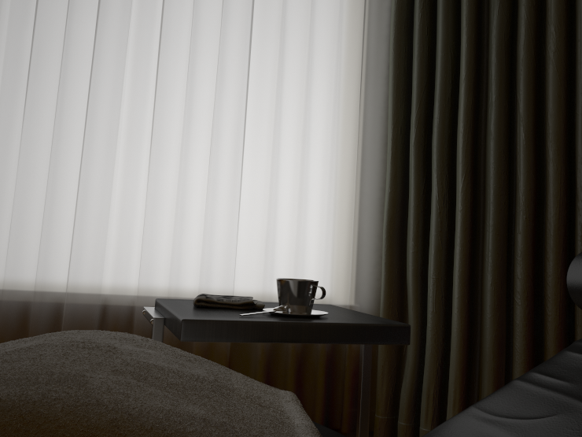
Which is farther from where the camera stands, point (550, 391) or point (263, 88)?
point (263, 88)

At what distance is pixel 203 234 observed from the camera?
2492 millimetres

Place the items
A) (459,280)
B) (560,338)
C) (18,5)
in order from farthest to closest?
(18,5), (459,280), (560,338)

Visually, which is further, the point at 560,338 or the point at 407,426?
the point at 407,426

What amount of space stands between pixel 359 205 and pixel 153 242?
0.75 meters

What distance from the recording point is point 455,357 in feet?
7.39

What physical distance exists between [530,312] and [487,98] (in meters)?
0.73

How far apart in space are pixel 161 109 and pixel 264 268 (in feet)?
2.22

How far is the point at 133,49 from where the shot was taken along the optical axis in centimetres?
251

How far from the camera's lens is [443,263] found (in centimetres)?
234

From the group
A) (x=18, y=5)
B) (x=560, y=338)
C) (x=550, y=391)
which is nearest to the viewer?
(x=550, y=391)

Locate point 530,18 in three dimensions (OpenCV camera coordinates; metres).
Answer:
(0.79, -0.65, 2.21)

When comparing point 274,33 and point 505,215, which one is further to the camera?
point 274,33

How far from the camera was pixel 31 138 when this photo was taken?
2.43 metres

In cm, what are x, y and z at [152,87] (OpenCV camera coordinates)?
(-50, -48, 252)

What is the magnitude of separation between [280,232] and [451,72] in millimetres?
841

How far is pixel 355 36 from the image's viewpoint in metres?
2.63

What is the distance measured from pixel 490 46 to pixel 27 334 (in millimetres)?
1848

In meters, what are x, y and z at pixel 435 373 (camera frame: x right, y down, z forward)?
(0.47, 0.51, 2.31)

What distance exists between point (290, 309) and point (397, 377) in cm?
105

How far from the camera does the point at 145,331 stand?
2.46 meters

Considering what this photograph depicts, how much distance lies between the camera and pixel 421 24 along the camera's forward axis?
2.44 meters

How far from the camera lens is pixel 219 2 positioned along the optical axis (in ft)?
8.41
